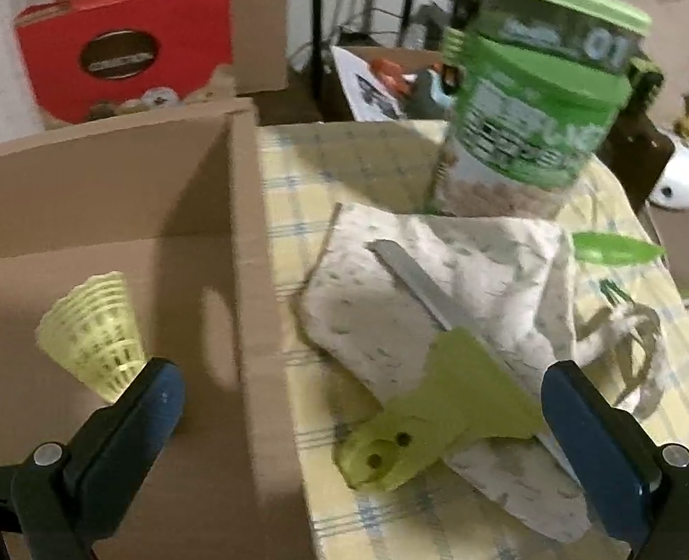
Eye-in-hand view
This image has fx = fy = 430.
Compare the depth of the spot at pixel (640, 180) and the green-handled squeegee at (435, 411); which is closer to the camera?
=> Between the green-handled squeegee at (435, 411) and the spot at pixel (640, 180), the nearer to the camera turns out to be the green-handled squeegee at (435, 411).
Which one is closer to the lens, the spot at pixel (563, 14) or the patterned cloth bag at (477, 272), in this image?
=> In the comparison between the spot at pixel (563, 14) and the patterned cloth bag at (477, 272), the closer to the camera is the spot at pixel (563, 14).
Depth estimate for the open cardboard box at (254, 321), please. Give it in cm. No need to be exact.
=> In camera coordinates, the open cardboard box at (254, 321) has a depth of 15 cm.
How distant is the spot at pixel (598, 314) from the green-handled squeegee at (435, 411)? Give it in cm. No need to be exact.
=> From the green-handled squeegee at (435, 411) to the spot at pixel (598, 314) it is 16 cm.
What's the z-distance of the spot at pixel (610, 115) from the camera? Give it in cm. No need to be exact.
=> The distance from the camera to the spot at pixel (610, 115) comes out to 19 cm.
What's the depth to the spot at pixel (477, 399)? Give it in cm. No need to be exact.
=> The spot at pixel (477, 399) sits 20 cm from the camera.
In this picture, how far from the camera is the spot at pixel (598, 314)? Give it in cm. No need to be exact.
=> The picture puts the spot at pixel (598, 314) at a depth of 27 cm.
